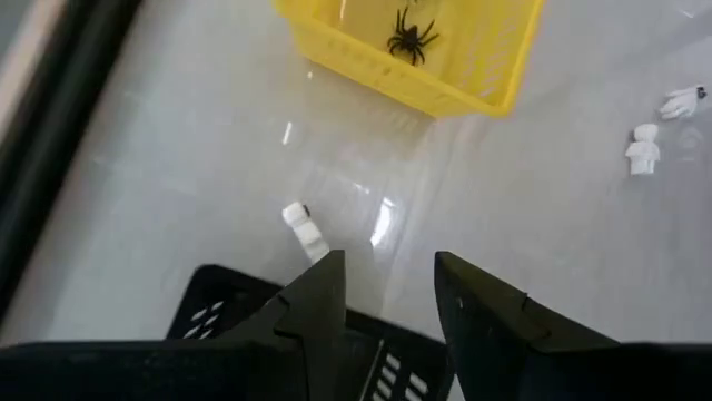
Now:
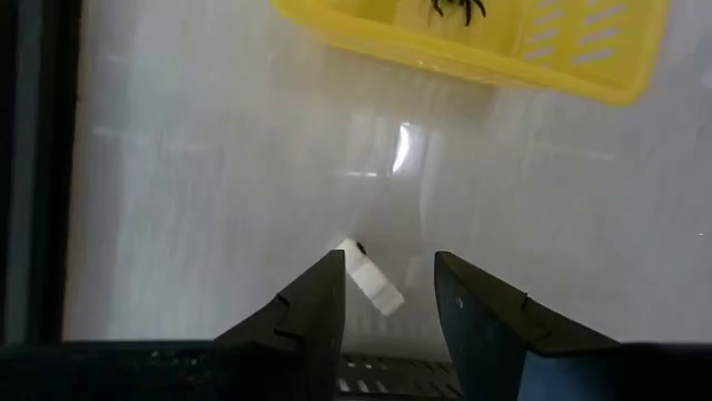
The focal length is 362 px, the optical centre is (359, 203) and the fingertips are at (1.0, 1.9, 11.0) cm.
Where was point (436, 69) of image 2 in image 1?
[386, 93]
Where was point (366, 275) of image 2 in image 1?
[306, 230]
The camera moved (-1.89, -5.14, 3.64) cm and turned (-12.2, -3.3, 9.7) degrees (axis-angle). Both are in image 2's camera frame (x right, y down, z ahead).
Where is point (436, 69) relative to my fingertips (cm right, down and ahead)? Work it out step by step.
Same point in image 1: (386, 93)
Lens distortion: small
Corrected for the turn = (386, 93) rotated by (12.2, 3.3, -9.7) degrees = (383, -4)
Disparity in y = -4 - 69 = -73 px
Pixels from centre = -4 - 203 = -207 px
Depth = (focal length × move down - pixels from centre × move ahead) / disparity = (362 × (-5.14) - (-207) × 3.64) / (-73) = (-1860.68 - (-753.48)) / (-73) = -1107.2 / (-73) = 15.2 cm
Right of the camera = (x - centre x) × depth / focal length = (436 - 359) × 15.2 / 362 = 3.2 cm
Down from the camera = (y - centre y) × depth / focal length = (69 - 203) × 15.2 / 362 = -5.6 cm
From the fingertips = (right, down, depth) - fingertips = (3.2, -5.6, 15.2) - (1.0, 1.9, 11.0) = (2.2, -7.5, 4.2) cm
Between the fingers? no
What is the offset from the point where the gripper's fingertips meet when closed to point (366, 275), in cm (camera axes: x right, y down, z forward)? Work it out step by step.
Same point in image 1: (306, 230)
Lens distortion: small
Corrected for the turn = (306, 230) rotated by (12.2, 3.3, -9.7) degrees = (326, 160)
Disparity in y = 160 - 275 = -115 px
Pixels from centre = 160 - 203 = -43 px
Depth = (focal length × move down - pixels from centre × move ahead) / disparity = (362 × (-5.14) - (-43) × 3.64) / (-115) = (-1860.68 - (-156.52)) / (-115) = -1704.16 / (-115) = 14.8 cm
Right of the camera = (x - centre x) × depth / focal length = (366 - 359) × 14.8 / 362 = 0.3 cm
Down from the camera = (y - centre y) × depth / focal length = (275 - 203) × 14.8 / 362 = 2.9 cm
From the fingertips = (right, down, depth) - fingertips = (0.3, 2.9, 14.8) - (1.0, 1.9, 11.0) = (-0.7, 1.0, 3.8) cm
Between the fingers? no
